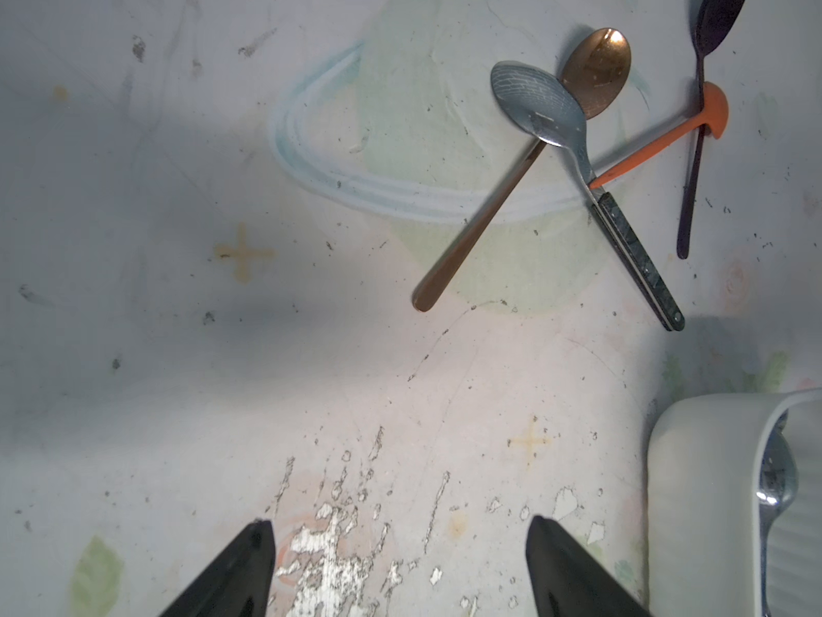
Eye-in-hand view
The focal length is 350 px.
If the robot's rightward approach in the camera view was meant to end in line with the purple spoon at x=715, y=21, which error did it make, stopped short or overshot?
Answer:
Stopped short.
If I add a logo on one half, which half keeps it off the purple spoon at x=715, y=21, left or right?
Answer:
Left.
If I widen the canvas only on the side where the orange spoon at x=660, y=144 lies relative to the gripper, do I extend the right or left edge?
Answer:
Right.
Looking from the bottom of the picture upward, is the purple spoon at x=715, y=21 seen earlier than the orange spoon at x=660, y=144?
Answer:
No.
